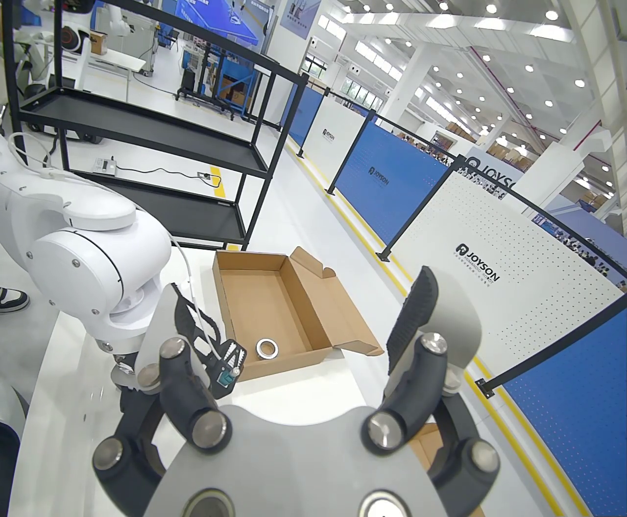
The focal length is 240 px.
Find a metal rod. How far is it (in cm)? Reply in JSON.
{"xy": [371, 113], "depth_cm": 244.1}
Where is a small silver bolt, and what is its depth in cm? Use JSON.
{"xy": [109, 449], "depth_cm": 6.1}
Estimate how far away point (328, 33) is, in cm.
424.0
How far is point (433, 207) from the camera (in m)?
1.93
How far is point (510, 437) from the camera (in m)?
1.32
